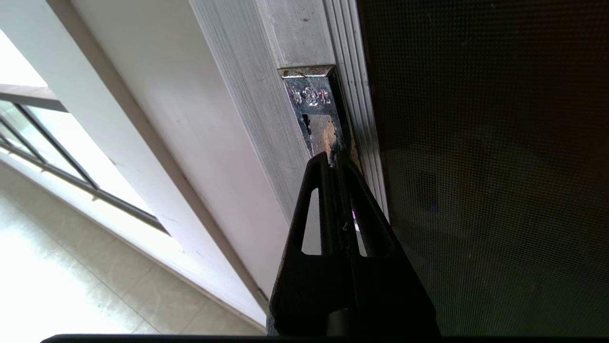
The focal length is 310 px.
Which one is deeper in the image, point (201, 274) or point (61, 310)? Point (61, 310)
From the camera's point of view, is point (66, 312) or point (73, 89) farther away? Point (66, 312)
I want to know how far point (48, 268) is from the camera. Round it. 2.4 meters
Depth check: is point (100, 208) in front of point (43, 62) from the camera's point of view? True or false? False
